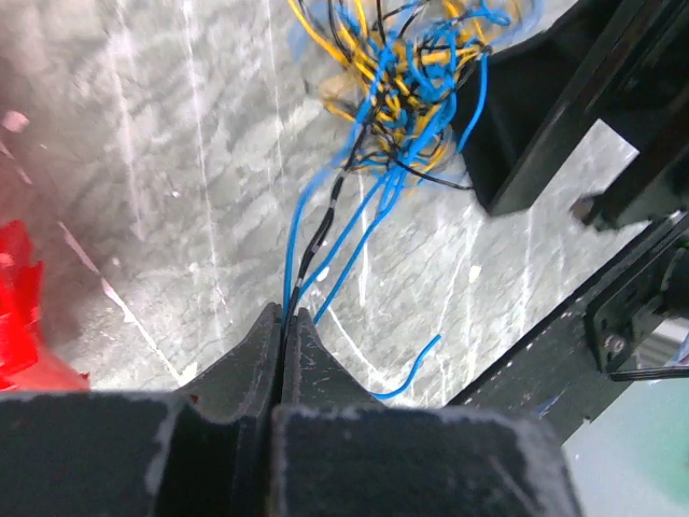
Would point 648,443 be more than 100cm from the camera in this shot? Yes or no? Answer: no
depth from camera for point 394,348
A rough figure will do. Answer: 27cm
What's the depth of point 213,376 in this frame? A rough figure will do. Answer: 9cm
For this image, determine the depth of point 675,47. A rough figure will do. Answer: 13cm
